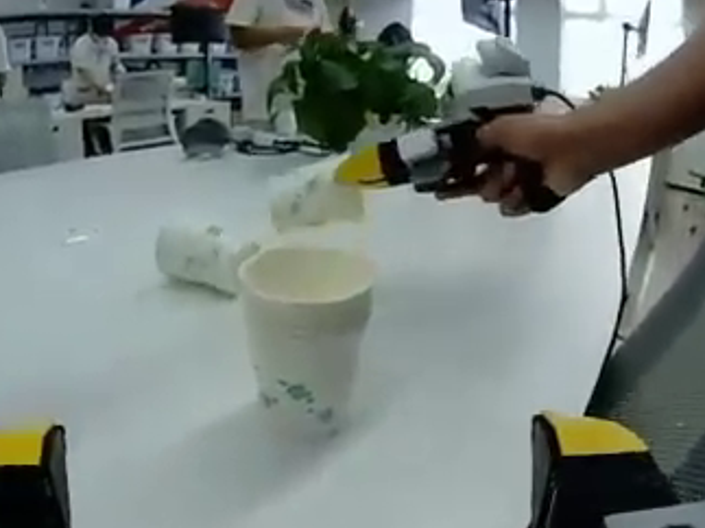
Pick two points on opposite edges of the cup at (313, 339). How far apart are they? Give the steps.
Real span ≈ 6.0 cm
Edges: (247, 332), (359, 345)
Apparent span = √((359 - 247)² + (345 - 332)²) = 113 px
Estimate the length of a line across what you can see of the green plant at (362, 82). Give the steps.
Real span ≈ 27.2 cm
Edges: (304, 134), (402, 48)
Apparent span = √((402 - 304)² + (134 - 48)²) = 130 px
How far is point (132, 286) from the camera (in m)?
0.45
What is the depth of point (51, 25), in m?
4.36
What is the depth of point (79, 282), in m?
0.45
